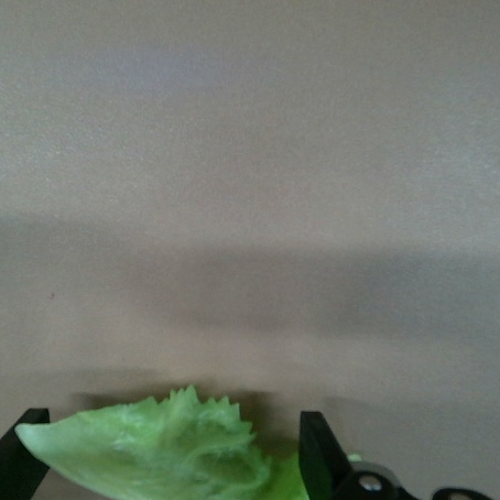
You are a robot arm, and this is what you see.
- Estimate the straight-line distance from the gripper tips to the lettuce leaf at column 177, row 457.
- about 2.8cm
